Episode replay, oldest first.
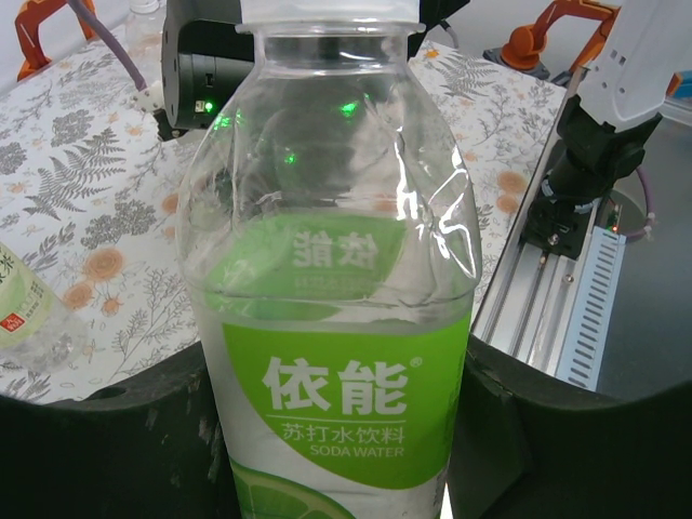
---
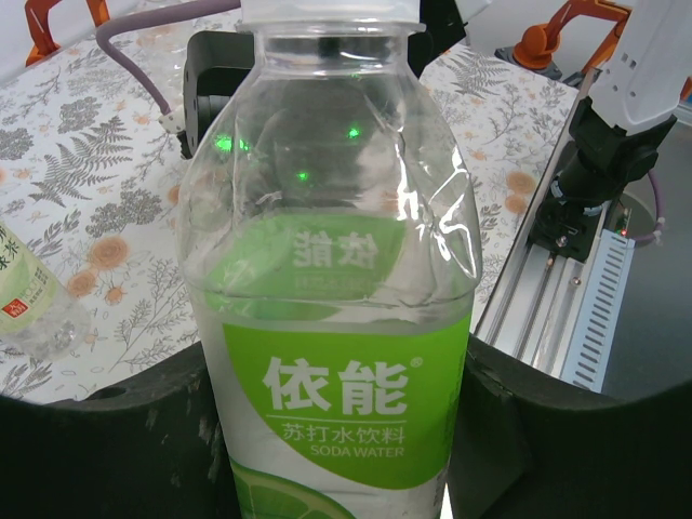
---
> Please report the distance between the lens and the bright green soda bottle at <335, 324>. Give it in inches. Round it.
3
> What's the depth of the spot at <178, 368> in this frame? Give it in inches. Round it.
4
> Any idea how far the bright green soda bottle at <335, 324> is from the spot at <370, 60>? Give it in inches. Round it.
2
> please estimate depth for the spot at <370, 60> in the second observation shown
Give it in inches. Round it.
3
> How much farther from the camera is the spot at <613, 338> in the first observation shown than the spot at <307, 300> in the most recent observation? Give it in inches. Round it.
15
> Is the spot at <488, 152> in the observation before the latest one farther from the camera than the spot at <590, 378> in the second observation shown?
yes
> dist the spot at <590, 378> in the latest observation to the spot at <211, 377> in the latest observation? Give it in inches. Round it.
17
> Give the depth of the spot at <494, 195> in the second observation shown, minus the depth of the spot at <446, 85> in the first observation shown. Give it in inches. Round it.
-5
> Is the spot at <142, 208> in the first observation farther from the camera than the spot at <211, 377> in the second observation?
yes
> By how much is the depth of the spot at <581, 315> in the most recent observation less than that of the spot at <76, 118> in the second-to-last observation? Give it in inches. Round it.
5
